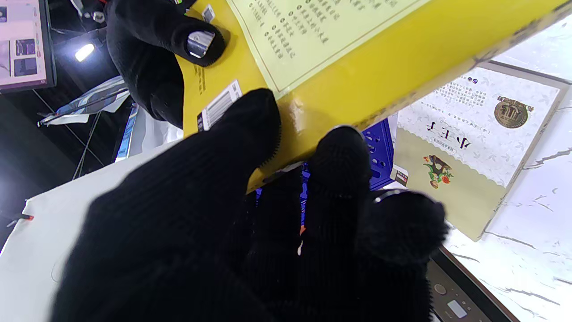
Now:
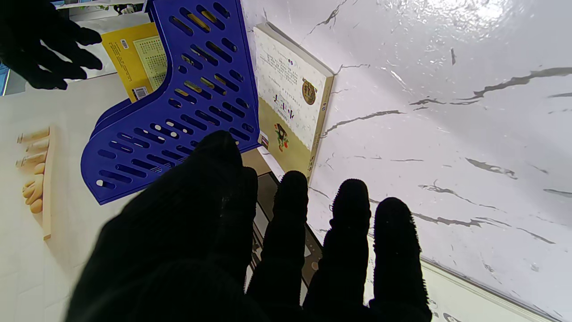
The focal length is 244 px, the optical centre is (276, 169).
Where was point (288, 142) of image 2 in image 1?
[451, 177]
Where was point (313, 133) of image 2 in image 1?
[516, 164]
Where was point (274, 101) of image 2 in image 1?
[427, 130]
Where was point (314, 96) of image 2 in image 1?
[526, 117]
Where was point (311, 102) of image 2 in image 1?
[515, 124]
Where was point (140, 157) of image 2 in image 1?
hidden
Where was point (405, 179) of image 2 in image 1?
out of view
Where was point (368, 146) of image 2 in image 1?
out of view
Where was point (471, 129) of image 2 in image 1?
out of view
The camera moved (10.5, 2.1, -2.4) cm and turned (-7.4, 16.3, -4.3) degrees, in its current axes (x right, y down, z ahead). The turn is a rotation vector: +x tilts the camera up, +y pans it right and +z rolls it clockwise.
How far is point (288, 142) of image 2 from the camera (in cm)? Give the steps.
Match in image 1: (451, 177)
Lens distortion: small
With the camera's turn undone = (451, 177) rotated by (7.4, -16.3, 4.3) degrees = (362, 155)
Disparity in x = 362 - 288 = 74 px
Pixels from centre = 362 - 276 = 86 px
Depth = (focal length * move right - pixels from centre * move ahead) / disparity = (244 * 10.5 - 86 * (-2.4)) / 74 = (2562 - (-206.4)) / 74 = 2768.4 / 74 = 37.4 cm
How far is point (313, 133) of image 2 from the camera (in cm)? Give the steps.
Match in image 1: (516, 164)
Lens distortion: small
With the camera's turn undone = (516, 164) rotated by (7.4, -16.3, 4.3) degrees = (409, 149)
Disparity in x = 409 - 313 = 96 px
Pixels from centre = 409 - 276 = 133 px
Depth = (focal length * move right - pixels from centre * move ahead) / disparity = (244 * 10.5 - 133 * (-2.4)) / 96 = (2562 - (-319.2)) / 96 = 2881.2 / 96 = 30.0 cm
